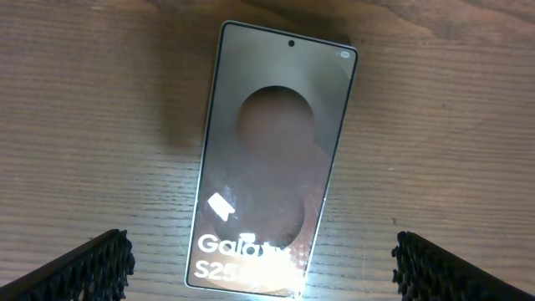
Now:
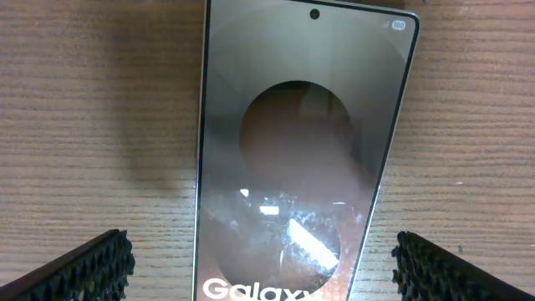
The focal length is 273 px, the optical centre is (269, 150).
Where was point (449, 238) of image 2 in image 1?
[386, 212]
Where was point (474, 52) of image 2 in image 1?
[396, 77]
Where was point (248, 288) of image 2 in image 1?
[234, 243]
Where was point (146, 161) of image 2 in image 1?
[164, 139]
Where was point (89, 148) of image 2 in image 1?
[122, 126]
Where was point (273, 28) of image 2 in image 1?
[264, 50]
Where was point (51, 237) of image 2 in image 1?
[79, 197]
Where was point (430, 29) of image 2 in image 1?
[368, 60]
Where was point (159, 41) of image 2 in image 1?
[184, 53]
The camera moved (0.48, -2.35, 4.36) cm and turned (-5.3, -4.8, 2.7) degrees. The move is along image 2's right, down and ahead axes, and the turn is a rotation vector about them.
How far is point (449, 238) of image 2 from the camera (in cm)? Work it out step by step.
In image 1: (386, 212)
Lens distortion: small
Corrected for the turn = (386, 212) rotated by (5.3, 4.8, -2.7) degrees = (414, 182)
Disparity in y = 182 - 238 = -56 px
Pixels from centre = 182 - 150 = 32 px
Depth = (focal length · move down - pixels from centre · move ahead) / disparity = (273 · (-2.35) - 32 · 4.36) / (-56) = (-641.55 - 139.52) / (-56) = -781.07 / (-56) = 13.9 cm
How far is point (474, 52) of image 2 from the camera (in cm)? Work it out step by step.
In image 1: (396, 77)
Lens distortion: small
Corrected for the turn = (396, 77) rotated by (5.3, 4.8, -2.7) degrees = (425, 38)
Disparity in x = 425 - 474 = -49 px
Pixels from centre = 425 - 269 = 156 px
Depth = (focal length · move right - pixels from centre · move ahead) / disparity = (273 · 0.48 - 156 · 4.36) / (-49) = (131.04 - 680.16) / (-49) = -549.12 / (-49) = 11.2 cm
